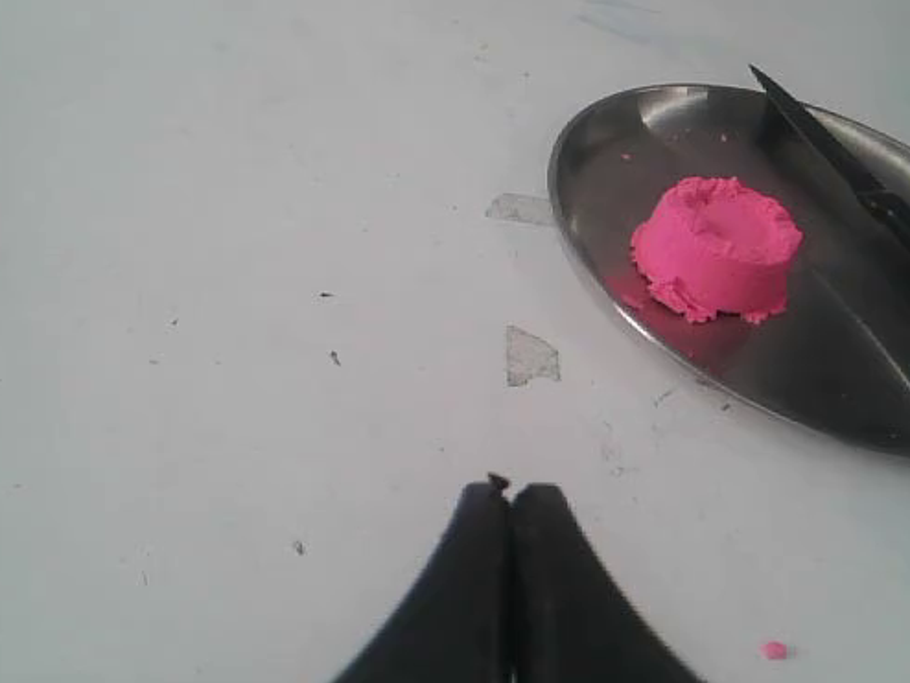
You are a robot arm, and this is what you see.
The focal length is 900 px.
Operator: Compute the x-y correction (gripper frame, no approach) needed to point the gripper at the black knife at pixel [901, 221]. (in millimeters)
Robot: right: 182 mm, then down: 38 mm
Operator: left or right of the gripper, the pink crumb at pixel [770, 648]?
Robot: right
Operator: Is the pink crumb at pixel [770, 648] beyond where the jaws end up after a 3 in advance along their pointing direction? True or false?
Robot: true
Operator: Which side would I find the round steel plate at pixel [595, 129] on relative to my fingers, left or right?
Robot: right
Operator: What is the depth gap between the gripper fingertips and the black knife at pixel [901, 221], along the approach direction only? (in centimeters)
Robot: approx. 30.5 cm
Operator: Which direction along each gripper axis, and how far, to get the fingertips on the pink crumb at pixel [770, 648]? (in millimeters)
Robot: right: 78 mm, then down: 118 mm, then forward: 118 mm
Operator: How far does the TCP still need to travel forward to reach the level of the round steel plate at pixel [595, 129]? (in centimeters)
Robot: approx. 35.9 cm
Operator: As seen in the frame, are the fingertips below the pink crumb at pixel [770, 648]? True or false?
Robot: false
